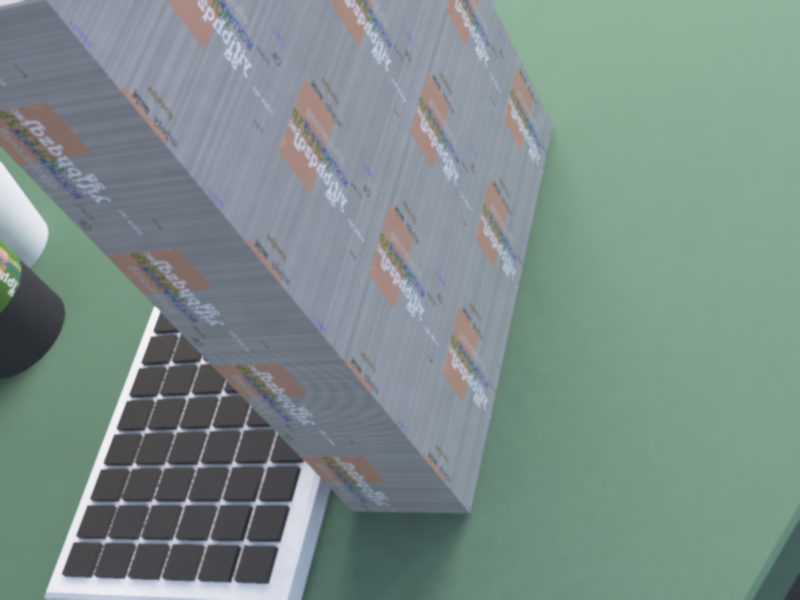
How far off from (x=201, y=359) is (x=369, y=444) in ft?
0.53

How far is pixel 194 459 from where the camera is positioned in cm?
59.2

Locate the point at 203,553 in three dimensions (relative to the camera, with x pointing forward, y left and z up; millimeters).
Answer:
(561, 86, -111)

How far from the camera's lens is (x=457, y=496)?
52.2cm

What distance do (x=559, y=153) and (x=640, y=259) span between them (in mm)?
86

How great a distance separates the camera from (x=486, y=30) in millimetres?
577

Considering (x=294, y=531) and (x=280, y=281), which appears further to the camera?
(x=294, y=531)

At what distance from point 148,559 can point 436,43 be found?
0.26m

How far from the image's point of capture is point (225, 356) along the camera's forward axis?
46.5cm

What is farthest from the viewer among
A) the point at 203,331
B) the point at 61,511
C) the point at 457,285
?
the point at 61,511

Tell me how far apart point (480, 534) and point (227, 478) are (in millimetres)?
125

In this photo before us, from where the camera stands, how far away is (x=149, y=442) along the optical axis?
2.004ft

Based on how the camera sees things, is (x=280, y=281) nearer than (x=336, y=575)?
Yes

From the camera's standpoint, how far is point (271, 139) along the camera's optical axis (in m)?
0.41

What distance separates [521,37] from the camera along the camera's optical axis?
27.40 inches

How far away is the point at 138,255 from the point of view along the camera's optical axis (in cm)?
42.0

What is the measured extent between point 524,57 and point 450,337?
0.22 meters

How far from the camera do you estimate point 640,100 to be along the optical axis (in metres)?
0.63

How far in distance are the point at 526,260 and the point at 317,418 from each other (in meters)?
0.16

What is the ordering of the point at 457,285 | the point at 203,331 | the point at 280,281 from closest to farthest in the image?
the point at 280,281, the point at 203,331, the point at 457,285

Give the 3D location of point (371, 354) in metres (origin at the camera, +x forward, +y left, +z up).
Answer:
(0.465, 0.010, -0.020)

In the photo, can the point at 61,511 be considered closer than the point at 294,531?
No

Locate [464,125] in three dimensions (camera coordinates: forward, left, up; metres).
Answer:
(0.550, -0.028, 0.075)
